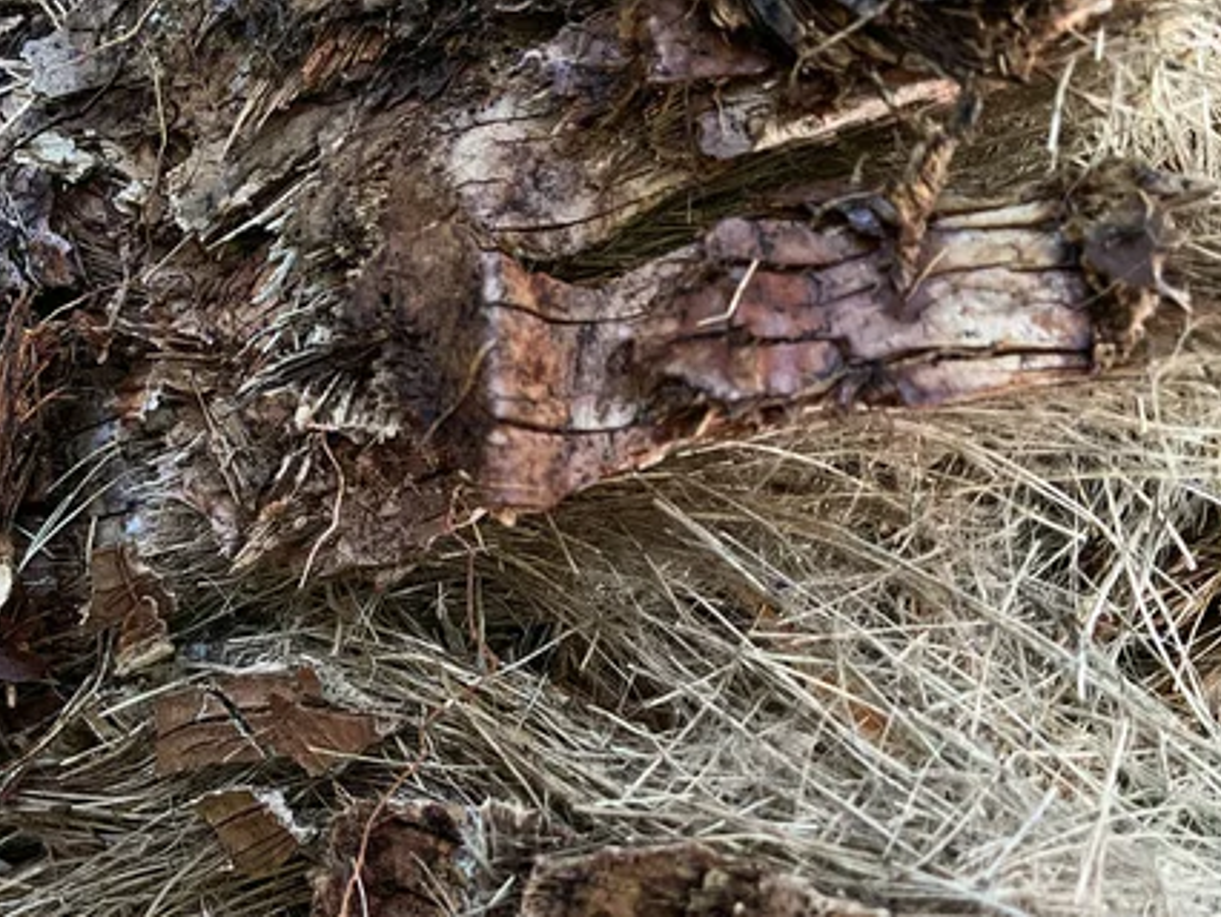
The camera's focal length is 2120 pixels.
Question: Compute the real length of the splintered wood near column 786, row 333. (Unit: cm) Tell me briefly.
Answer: It's about 20.9 cm long.

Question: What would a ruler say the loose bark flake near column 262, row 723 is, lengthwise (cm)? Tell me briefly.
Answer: About 8.0 cm, I think.

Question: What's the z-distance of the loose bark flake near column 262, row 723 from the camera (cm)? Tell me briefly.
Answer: Approximately 73.4 cm.

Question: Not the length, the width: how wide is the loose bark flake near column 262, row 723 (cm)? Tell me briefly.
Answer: Best guess: 3.0 cm.

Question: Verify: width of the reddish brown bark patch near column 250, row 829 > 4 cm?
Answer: no

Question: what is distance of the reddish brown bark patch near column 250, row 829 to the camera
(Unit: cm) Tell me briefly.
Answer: Roughly 72.8 cm.

